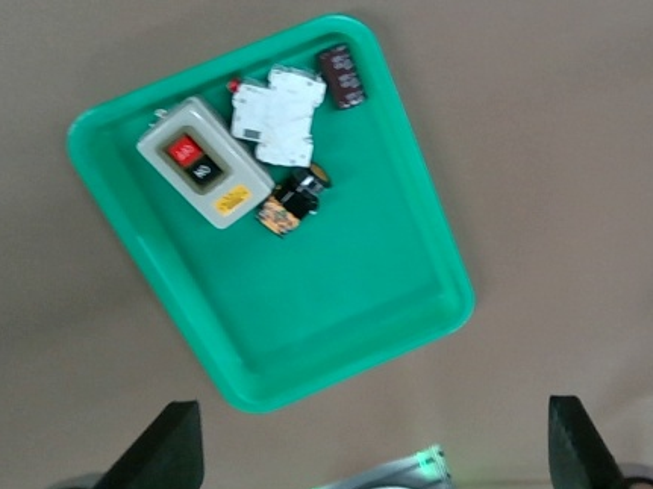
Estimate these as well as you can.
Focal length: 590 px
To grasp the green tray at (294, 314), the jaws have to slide left.
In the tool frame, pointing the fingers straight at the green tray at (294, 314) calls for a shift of 0.111 metres to the left and 0.100 metres down.
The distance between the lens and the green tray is 0.584 metres.
